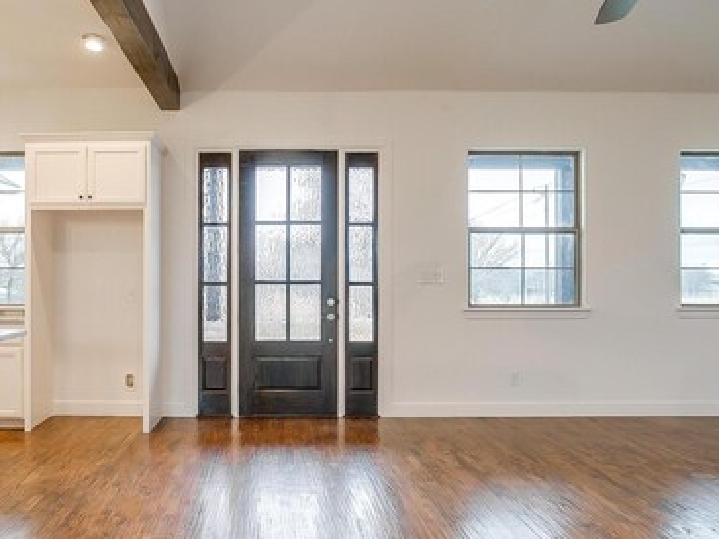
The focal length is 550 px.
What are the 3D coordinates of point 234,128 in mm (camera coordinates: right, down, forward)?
(-1114, -1227, 4701)

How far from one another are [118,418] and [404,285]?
2736 mm

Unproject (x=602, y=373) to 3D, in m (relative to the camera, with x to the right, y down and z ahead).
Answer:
(2.10, 0.93, 5.10)

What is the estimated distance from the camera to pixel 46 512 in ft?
8.66

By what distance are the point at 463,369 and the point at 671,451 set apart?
1.57 m

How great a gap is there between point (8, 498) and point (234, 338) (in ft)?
7.07

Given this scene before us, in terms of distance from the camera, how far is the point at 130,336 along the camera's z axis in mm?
4547

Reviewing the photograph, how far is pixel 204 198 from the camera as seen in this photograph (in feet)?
15.3

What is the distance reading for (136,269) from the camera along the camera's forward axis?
180 inches

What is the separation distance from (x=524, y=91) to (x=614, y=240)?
1532 millimetres

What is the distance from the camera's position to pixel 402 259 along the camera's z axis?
16.0 ft

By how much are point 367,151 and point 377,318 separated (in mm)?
1461

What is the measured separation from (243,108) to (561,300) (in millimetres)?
3296

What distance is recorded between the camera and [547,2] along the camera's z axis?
428 cm

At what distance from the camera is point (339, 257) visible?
4.77m

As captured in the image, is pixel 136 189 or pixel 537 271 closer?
pixel 136 189

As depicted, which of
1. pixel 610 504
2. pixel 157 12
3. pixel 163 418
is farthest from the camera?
pixel 163 418

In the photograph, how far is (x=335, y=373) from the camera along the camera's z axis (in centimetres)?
476

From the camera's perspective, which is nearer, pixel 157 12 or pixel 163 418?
pixel 157 12

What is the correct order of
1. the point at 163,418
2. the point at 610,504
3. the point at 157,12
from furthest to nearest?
the point at 163,418
the point at 157,12
the point at 610,504

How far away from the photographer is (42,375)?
4.24 m

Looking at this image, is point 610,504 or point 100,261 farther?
point 100,261

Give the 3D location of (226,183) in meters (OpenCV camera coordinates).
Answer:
(-1.19, -0.75, 4.70)
